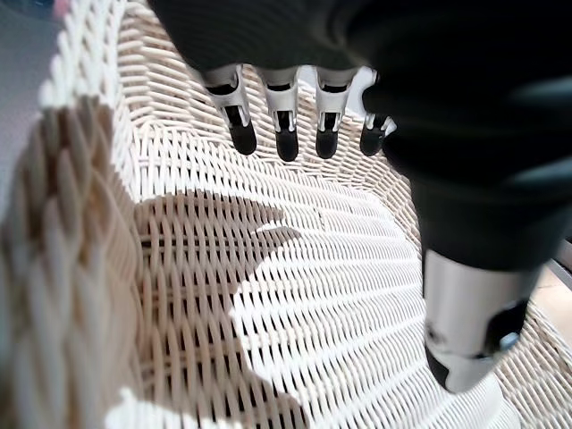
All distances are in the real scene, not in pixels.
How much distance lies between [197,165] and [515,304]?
164 millimetres

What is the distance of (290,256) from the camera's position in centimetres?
18.0

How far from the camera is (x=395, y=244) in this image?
280 mm

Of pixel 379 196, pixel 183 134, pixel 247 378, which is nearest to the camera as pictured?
pixel 247 378

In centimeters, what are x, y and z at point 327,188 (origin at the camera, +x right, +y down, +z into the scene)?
(3.4, -4.0, 26.5)

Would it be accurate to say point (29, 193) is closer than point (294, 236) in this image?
Yes

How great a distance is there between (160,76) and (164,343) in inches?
5.66

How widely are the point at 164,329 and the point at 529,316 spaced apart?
30.0 cm

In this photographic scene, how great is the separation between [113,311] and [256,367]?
0.219 ft

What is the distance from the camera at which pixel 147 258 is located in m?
0.121

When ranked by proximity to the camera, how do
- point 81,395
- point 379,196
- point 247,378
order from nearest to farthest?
point 81,395 < point 247,378 < point 379,196

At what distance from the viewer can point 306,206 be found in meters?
0.225

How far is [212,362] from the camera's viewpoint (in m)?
0.113

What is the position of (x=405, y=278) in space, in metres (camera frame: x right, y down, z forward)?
(0.103, 0.043, 0.255)

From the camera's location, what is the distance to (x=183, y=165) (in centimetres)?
16.5

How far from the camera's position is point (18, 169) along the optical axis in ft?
0.237

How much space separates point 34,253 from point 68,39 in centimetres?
8.6

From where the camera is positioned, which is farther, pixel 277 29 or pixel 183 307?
pixel 183 307

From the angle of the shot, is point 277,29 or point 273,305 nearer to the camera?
point 277,29

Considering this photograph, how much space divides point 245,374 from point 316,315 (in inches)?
2.30

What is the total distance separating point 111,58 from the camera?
120 mm

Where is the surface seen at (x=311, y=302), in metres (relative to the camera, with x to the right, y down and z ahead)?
(0.012, 0.043, 0.168)

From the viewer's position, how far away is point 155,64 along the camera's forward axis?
15.5cm
